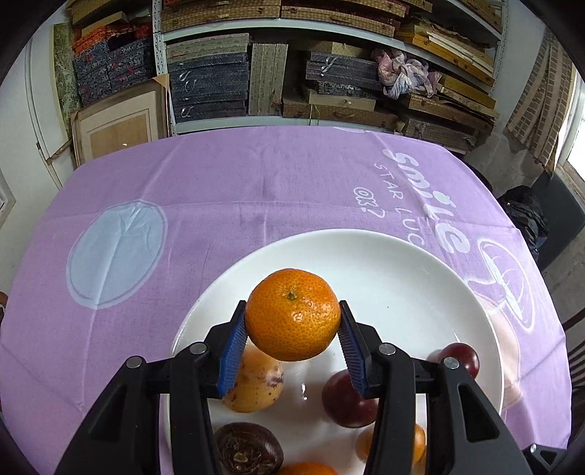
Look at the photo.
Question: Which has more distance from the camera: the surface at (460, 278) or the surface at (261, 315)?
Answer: The surface at (460, 278)

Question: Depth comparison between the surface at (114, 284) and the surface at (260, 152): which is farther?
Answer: The surface at (260, 152)

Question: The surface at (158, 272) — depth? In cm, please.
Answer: 18.7 cm

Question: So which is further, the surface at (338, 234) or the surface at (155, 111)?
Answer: The surface at (155, 111)

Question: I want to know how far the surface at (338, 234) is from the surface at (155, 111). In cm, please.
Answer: 107.4 cm

